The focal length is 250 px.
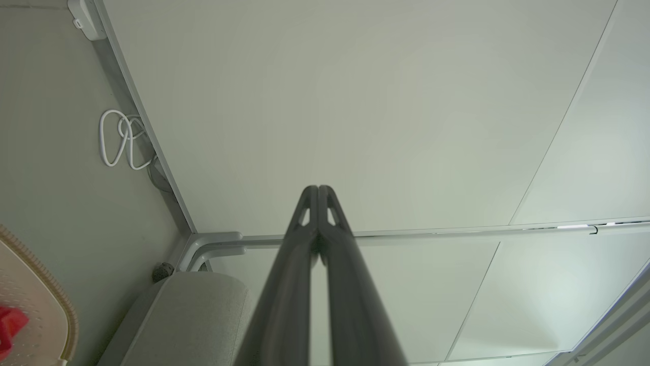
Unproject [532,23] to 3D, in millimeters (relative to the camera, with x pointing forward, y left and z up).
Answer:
(561, -491, 358)

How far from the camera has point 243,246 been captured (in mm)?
958

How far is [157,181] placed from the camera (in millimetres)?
817

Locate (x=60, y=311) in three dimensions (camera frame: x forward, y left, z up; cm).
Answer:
(34.9, 40.3, -20.9)

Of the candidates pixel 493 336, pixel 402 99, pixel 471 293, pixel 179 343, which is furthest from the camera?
pixel 493 336

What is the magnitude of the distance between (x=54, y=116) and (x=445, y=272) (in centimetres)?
131.3

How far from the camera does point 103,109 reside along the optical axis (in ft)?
2.02

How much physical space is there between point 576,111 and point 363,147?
2.032ft

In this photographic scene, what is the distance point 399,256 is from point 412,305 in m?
0.36

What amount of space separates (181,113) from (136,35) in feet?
0.65

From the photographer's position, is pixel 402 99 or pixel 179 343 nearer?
pixel 179 343

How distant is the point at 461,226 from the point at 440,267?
0.21m

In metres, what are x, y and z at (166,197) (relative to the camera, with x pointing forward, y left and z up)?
(0.869, 0.561, -0.082)

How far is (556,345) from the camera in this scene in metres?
1.44

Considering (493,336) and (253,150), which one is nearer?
(253,150)

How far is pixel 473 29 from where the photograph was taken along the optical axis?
0.57m

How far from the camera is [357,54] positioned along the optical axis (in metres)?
0.60

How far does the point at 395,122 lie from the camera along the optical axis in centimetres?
69.7

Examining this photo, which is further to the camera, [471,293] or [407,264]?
[471,293]

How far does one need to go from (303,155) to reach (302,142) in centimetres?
4.5

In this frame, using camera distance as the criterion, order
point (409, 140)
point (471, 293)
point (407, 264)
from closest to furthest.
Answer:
point (409, 140)
point (407, 264)
point (471, 293)

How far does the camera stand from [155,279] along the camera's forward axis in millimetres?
768

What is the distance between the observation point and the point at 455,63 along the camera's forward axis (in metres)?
0.61
